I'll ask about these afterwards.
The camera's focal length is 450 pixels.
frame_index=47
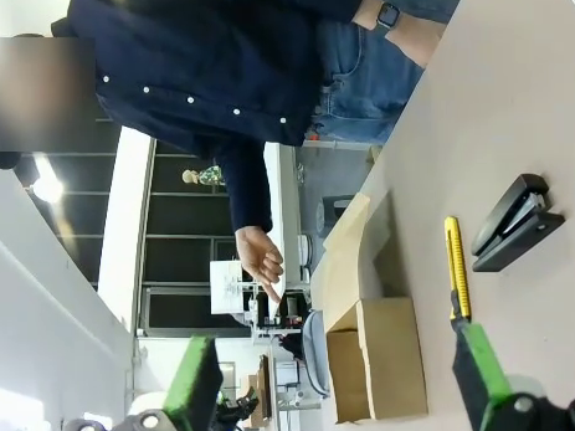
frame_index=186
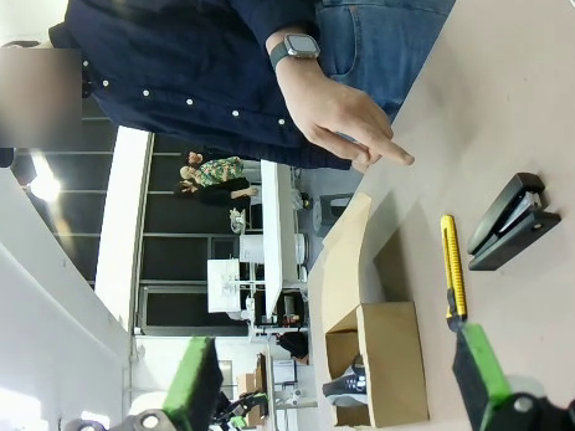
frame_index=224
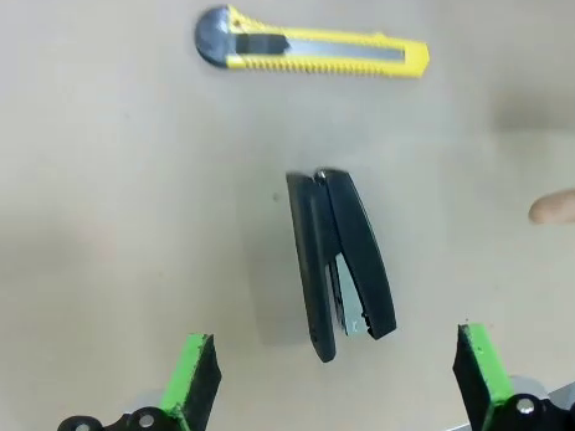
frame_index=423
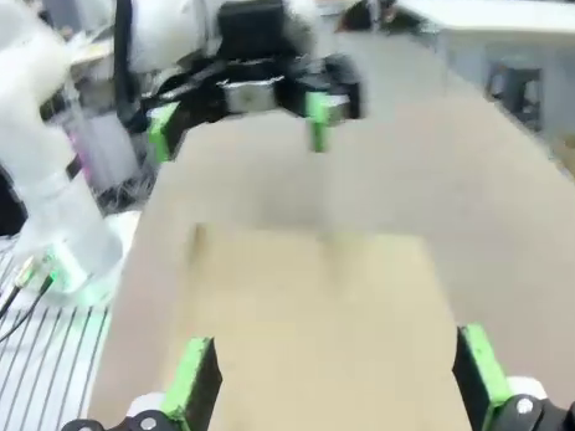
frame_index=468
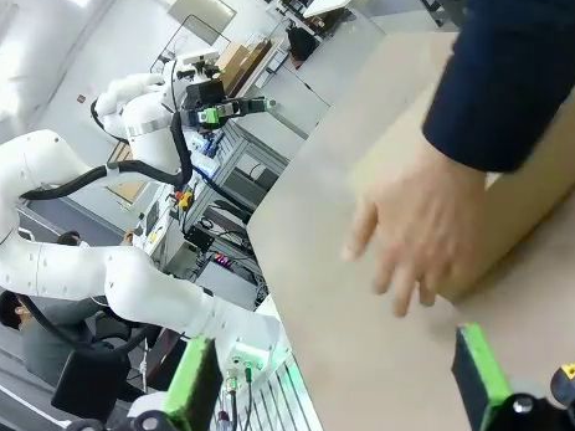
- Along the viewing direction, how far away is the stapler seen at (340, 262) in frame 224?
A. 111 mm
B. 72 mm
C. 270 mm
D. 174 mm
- C.
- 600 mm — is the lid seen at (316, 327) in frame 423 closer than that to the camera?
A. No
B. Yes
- B.
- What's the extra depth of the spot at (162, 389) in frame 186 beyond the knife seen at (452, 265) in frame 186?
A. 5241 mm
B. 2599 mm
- A.
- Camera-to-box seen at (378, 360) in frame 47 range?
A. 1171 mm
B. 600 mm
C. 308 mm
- B.
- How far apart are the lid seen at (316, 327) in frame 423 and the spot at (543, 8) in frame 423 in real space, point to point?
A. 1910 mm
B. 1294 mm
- A.
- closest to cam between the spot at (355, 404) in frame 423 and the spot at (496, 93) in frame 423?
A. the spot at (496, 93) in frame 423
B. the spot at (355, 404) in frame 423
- B.
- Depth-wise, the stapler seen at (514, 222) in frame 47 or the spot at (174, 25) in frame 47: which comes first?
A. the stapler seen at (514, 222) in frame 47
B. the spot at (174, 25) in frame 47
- A.
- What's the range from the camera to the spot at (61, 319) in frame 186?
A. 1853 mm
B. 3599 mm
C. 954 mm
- B.
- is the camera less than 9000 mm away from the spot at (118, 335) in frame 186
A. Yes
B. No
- A.
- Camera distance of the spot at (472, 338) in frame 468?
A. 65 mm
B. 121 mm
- B.
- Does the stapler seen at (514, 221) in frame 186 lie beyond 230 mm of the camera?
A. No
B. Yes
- B.
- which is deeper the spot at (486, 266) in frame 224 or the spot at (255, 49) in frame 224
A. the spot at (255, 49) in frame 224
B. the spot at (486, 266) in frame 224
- B.
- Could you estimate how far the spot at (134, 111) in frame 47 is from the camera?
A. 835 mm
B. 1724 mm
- A.
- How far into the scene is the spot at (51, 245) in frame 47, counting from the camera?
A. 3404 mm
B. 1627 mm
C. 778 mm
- A.
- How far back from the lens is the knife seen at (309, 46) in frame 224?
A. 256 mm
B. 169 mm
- A.
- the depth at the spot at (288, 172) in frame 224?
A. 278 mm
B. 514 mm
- A.
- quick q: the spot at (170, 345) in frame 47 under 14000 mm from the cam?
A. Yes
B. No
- A.
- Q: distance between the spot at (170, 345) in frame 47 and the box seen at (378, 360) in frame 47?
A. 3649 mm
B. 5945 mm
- B.
